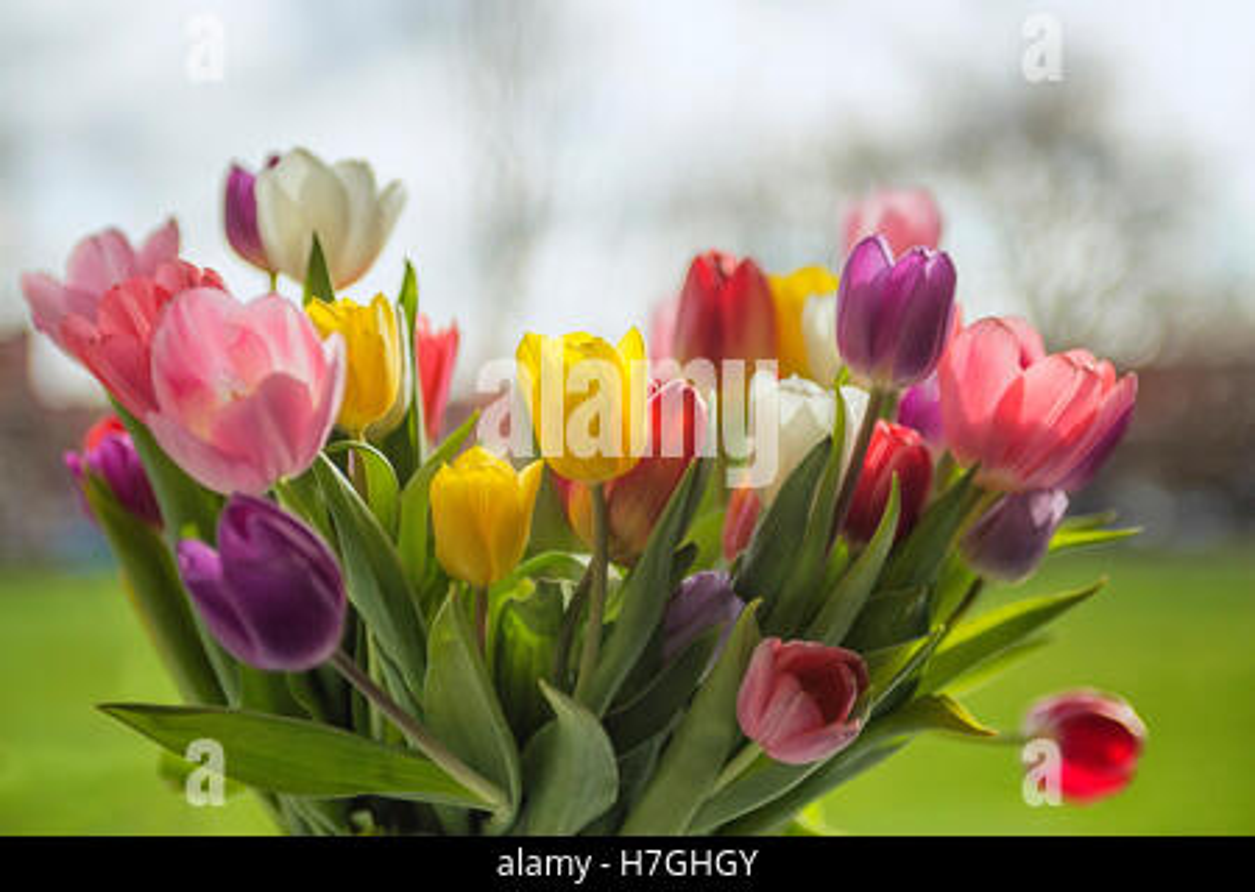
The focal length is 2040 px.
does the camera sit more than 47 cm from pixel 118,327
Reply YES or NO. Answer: YES.
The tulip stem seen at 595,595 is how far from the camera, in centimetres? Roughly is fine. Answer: 67 cm.
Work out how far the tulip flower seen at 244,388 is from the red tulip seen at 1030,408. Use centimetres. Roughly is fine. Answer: 26 cm.
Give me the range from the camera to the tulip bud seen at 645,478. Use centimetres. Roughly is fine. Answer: 68 cm.
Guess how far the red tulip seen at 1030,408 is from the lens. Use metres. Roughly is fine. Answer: 0.69 m.
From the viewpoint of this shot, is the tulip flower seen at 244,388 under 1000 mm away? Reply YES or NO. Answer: YES.
